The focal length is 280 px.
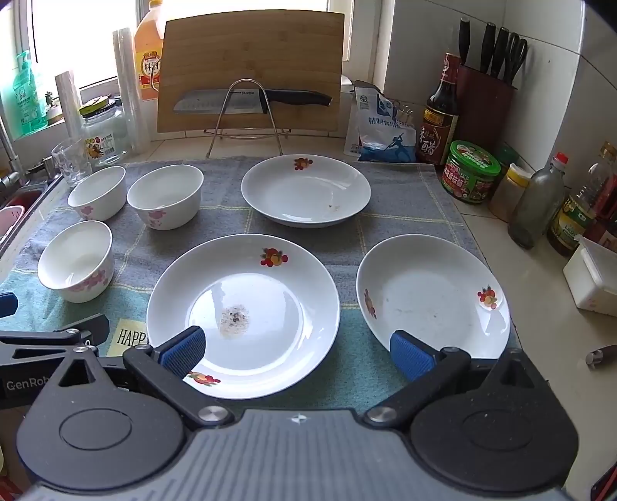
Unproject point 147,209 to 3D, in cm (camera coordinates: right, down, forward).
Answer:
(-18.4, -6.5, 31.2)

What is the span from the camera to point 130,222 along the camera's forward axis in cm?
37.6

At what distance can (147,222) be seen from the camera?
337 mm

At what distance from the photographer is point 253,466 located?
0.040 m

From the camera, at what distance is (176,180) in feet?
1.277

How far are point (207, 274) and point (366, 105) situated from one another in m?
0.436

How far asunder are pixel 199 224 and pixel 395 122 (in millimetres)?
409

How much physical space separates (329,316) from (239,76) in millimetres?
457

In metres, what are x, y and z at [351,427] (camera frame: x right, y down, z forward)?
(0.011, 0.034, 0.051)

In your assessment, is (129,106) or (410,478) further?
(129,106)

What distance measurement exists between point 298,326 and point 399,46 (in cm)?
56.3

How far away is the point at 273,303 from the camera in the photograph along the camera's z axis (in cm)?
28.9

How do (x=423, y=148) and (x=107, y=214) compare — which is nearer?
(x=107, y=214)

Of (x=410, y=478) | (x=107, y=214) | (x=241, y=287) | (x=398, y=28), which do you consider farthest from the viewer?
(x=398, y=28)

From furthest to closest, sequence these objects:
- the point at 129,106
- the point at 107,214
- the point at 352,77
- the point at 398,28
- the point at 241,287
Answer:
the point at 352,77 > the point at 129,106 > the point at 398,28 > the point at 107,214 > the point at 241,287

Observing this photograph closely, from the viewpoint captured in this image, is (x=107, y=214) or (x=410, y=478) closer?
(x=410, y=478)

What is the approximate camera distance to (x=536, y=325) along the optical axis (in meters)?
0.276

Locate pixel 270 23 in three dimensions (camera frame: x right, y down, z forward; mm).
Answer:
(-52, -448, 397)

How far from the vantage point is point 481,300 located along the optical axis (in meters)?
0.284

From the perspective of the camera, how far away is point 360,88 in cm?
47.5

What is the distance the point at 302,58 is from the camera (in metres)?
0.430

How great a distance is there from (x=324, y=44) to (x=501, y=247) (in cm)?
47.2

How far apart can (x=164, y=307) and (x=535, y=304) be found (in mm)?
468
